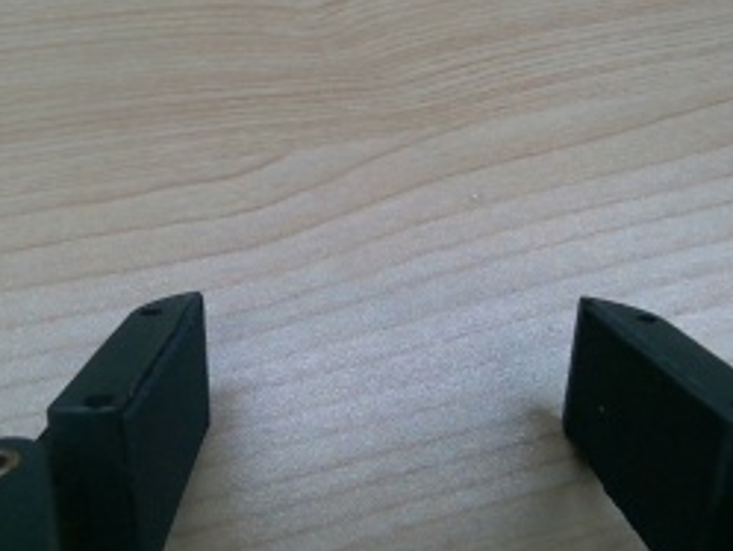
Give me the range from the camera to the surface at <83, 237>. Answer in millimetres. Approximately 126 mm
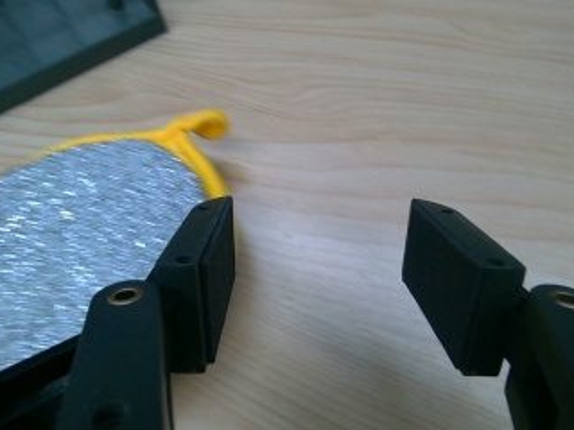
Give me the range from the camera to the surface at <451, 341>. Answer in millimetres. Approximately 81 mm
